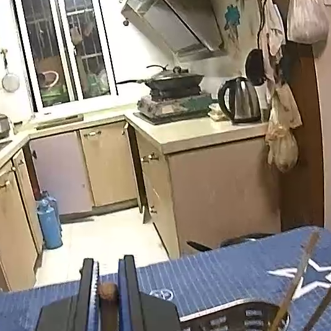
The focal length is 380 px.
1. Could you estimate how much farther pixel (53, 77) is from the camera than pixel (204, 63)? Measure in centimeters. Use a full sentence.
The difference in camera distance, pixel (53, 77) minus pixel (204, 63), is 95 centimeters.
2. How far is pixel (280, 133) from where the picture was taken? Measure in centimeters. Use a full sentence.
From the lens, pixel (280, 133) is about 147 centimeters away.
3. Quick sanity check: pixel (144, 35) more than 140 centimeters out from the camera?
Yes
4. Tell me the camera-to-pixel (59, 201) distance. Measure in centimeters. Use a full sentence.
Pixel (59, 201) has a depth from the camera of 303 centimeters.
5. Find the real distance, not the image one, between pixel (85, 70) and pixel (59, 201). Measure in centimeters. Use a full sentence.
Pixel (85, 70) and pixel (59, 201) sit about 127 centimeters from each other.
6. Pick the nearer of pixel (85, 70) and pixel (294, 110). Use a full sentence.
When pixel (85, 70) and pixel (294, 110) are compared by distance to the camera, the closer is pixel (294, 110).
